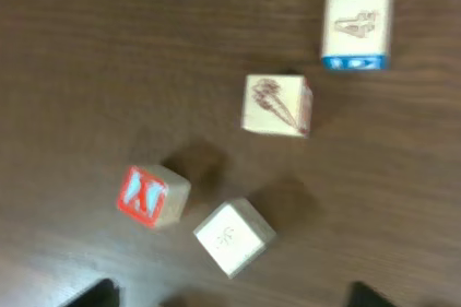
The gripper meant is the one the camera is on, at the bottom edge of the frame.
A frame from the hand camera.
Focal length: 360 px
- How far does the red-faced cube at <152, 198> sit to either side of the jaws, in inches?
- Left by 1.9in.
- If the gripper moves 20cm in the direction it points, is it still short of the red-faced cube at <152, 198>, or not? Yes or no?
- No.
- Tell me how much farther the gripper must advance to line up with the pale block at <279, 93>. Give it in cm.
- Around 11.4cm.
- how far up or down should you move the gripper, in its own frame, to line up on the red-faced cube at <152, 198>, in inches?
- Down by 1.4in.
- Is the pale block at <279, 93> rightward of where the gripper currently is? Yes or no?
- Yes.
